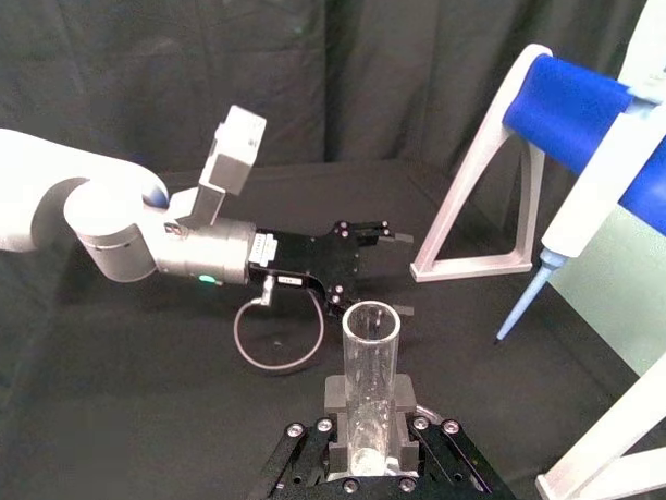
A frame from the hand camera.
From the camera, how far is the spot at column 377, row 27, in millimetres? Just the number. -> 683
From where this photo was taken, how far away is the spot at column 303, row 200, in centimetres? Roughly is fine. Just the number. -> 70
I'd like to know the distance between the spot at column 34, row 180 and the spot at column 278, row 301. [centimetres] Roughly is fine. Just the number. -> 26
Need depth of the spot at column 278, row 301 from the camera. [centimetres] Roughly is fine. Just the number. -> 50
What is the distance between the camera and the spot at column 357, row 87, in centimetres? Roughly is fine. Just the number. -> 74
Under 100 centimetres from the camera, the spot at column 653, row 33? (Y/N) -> Y
